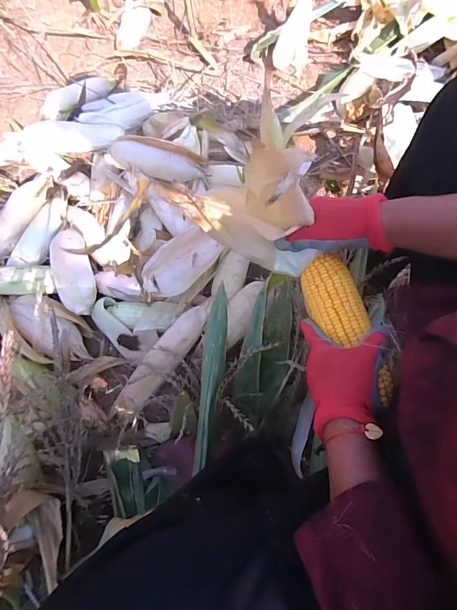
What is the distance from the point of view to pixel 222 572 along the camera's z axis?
0.28m

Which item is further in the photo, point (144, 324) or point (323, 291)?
point (144, 324)

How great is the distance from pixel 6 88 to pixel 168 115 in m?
0.57

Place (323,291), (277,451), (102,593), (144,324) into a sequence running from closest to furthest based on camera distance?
(102,593) < (323,291) < (277,451) < (144,324)

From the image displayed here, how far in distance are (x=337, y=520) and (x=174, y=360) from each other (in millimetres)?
426

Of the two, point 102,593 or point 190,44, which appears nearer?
point 102,593

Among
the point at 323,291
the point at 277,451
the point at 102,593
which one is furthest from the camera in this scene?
the point at 277,451

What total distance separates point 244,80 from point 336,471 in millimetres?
1058

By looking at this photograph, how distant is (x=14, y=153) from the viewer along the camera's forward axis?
957 millimetres

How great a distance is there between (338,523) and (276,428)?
0.35m

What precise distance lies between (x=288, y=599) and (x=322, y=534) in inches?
1.96

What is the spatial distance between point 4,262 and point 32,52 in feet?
2.71

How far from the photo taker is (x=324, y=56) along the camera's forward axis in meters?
1.06

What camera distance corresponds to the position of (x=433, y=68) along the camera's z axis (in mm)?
927

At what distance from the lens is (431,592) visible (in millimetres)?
237

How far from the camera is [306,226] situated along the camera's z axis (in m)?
0.42

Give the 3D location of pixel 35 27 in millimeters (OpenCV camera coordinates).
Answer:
(-639, -923, 1213)

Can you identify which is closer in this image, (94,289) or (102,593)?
(102,593)

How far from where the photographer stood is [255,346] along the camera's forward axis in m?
0.61

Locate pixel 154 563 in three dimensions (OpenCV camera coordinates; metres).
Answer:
(-0.053, 0.186, 0.280)

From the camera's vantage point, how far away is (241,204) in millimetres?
385

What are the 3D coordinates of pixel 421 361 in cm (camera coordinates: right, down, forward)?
(15.2, 4.3, 28.4)

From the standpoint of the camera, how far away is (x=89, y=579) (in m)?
0.27
